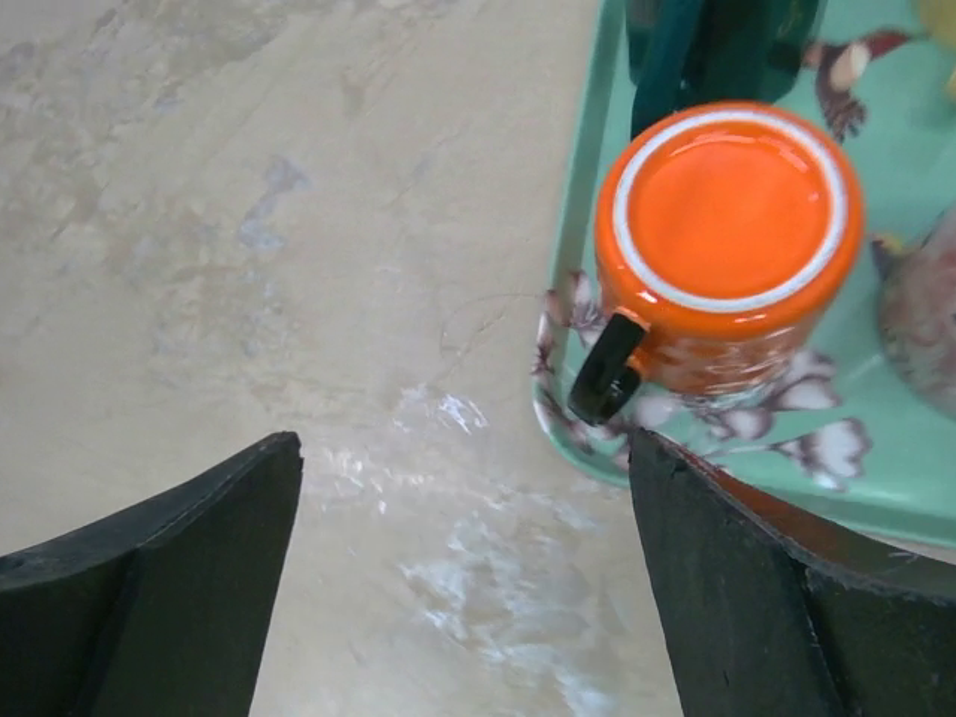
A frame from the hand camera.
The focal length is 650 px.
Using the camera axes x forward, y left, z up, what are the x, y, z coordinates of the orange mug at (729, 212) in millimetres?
(205, -84, 49)
